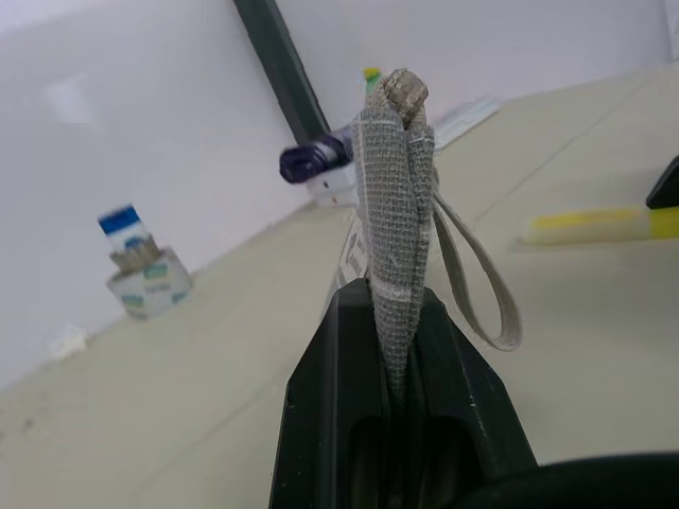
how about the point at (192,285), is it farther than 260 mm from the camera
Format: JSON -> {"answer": true}
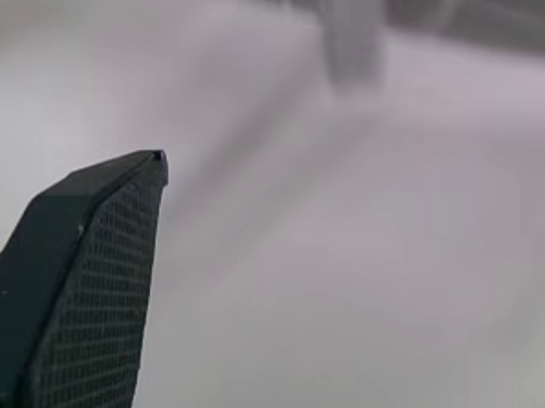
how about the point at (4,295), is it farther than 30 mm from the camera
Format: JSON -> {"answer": true}
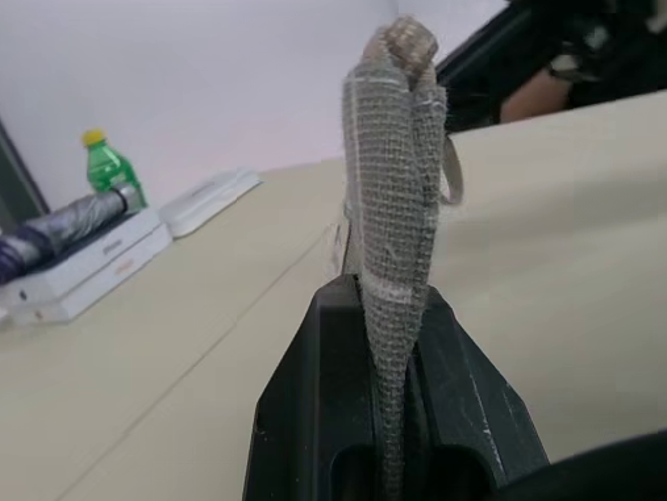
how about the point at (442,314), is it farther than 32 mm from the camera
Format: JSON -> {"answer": true}
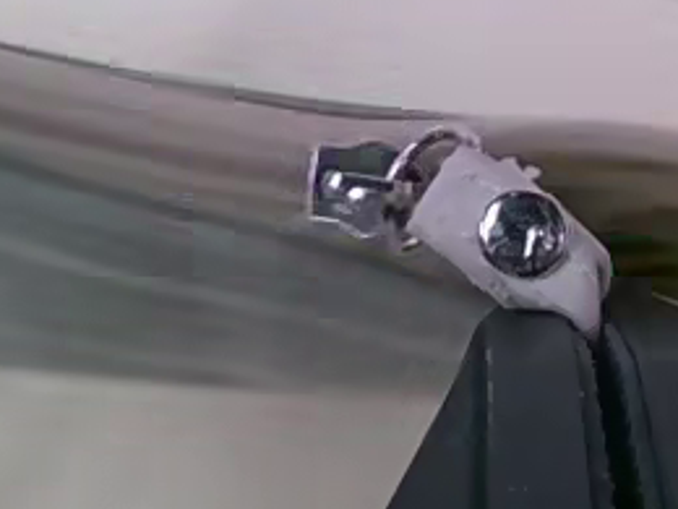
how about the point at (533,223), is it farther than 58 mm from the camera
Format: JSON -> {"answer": true}
